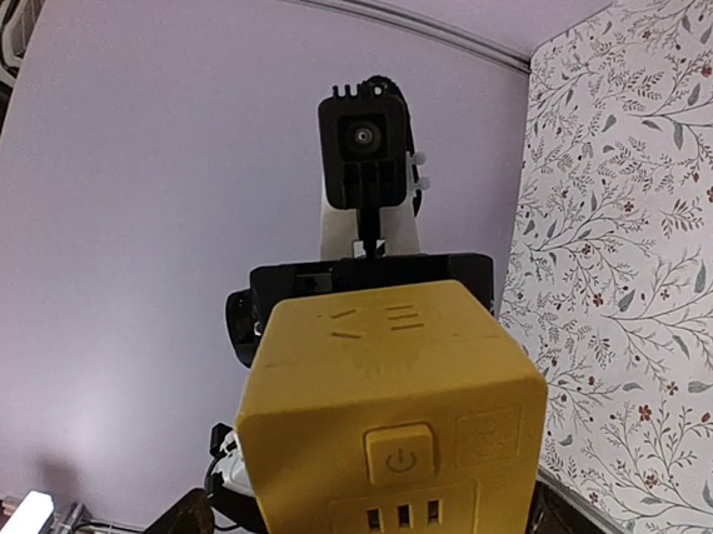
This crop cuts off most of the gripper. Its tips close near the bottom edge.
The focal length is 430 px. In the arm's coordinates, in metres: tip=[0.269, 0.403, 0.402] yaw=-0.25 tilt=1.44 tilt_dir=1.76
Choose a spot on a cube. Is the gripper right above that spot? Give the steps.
Cube: at (392, 459)
Going straight down, the gripper lands: right of the image
Gap right in the image ≈ 0.029 m (measured in the arm's xy plane; from this camera angle, the point appears left of the landing spot)
Gap up in the image ≈ 0.005 m
Image right, in the arm's axes = (cos(yaw), sin(yaw)) = (cos(-0.25), sin(-0.25)) = (0.969, -0.247)
Image up, in the arm's axes = (-sin(yaw), cos(yaw)) = (0.247, 0.969)
Move = gap right × image right + gap up × image up = 0.029 × (0.969, -0.247) + 0.005 × (0.247, 0.969) = (0.029, -0.002) m
New position = tip + move = (0.269, 0.403) + (0.029, -0.002) = (0.298, 0.401) m
Length of the move = √(0.029² + (-0.002)²) = 0.029 m
Lined up (within 0.02 m)? 0.029 ≥ 0.02, so no
